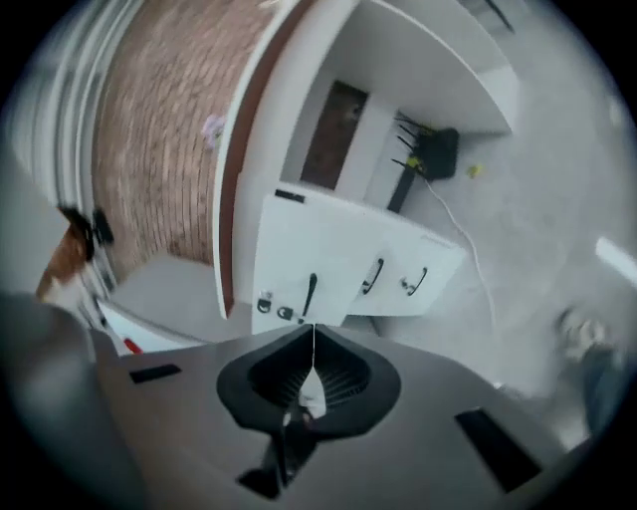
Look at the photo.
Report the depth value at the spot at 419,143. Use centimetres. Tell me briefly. I'd say 64.4 centimeters.
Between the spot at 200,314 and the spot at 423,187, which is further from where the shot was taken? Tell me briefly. The spot at 423,187 sits farther back.
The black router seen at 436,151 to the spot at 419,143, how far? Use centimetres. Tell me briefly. approx 13.4 centimeters
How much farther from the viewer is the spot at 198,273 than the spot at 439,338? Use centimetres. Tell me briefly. The spot at 198,273 is farther by 34.5 centimeters.
